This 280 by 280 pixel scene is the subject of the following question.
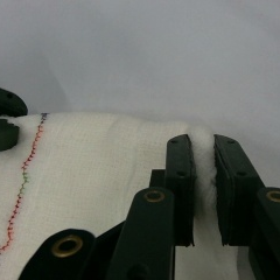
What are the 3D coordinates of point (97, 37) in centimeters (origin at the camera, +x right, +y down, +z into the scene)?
(-3.0, -7.5, 19.1)

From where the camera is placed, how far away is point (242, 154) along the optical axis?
0.082m

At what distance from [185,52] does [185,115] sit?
0.148 ft

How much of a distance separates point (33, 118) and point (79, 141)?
0.114 ft

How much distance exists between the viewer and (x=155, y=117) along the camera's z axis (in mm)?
142

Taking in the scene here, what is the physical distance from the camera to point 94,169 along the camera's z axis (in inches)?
4.56

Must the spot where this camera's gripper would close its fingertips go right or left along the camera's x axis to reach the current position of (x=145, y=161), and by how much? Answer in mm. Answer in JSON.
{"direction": "left", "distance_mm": 24}

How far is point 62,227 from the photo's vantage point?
0.111m

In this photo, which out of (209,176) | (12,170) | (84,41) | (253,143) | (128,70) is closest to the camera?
(209,176)

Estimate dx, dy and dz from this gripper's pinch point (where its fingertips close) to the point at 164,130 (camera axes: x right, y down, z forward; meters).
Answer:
(-0.015, -0.011, 0.000)

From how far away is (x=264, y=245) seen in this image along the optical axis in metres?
0.063

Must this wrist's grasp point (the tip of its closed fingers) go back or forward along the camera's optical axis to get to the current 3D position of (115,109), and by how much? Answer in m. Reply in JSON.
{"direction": "forward", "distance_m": 0.046}

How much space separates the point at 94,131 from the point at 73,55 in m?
0.092

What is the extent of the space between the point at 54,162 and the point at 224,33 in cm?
12.1

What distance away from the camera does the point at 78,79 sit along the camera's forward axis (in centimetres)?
17.9

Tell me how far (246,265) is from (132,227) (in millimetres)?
44

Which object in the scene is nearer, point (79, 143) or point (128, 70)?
point (79, 143)

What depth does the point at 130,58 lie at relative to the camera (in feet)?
0.555

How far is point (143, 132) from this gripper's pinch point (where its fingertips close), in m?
0.027

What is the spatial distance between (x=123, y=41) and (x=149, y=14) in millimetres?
28

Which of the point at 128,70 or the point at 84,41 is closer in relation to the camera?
the point at 128,70

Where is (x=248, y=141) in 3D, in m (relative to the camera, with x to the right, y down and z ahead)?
(0.051, 0.001, 0.115)

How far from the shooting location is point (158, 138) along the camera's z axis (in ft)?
0.357

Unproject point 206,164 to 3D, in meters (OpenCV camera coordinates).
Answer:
(0.025, 0.009, 0.092)

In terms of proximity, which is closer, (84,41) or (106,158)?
(106,158)

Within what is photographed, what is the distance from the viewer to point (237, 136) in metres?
0.118

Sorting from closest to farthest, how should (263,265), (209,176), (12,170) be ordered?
(263,265) < (209,176) < (12,170)
